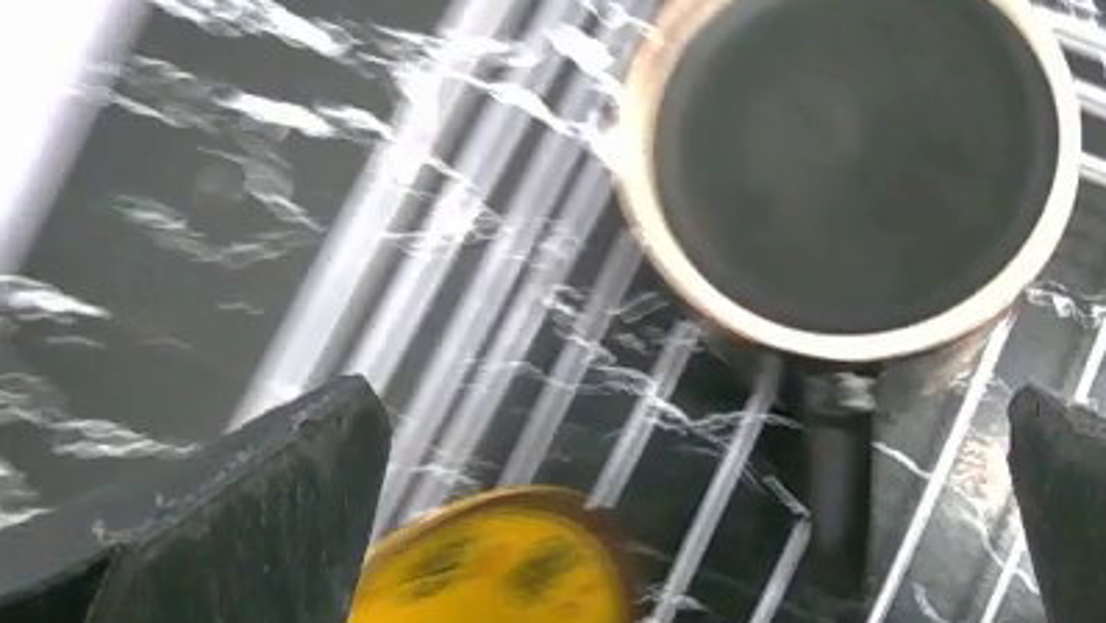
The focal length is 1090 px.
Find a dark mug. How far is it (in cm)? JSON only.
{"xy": [840, 148], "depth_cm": 23.9}
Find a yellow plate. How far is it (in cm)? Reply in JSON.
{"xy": [507, 574], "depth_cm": 28.7}
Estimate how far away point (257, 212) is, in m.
0.394
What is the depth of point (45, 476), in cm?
38.2
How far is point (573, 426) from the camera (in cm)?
36.6
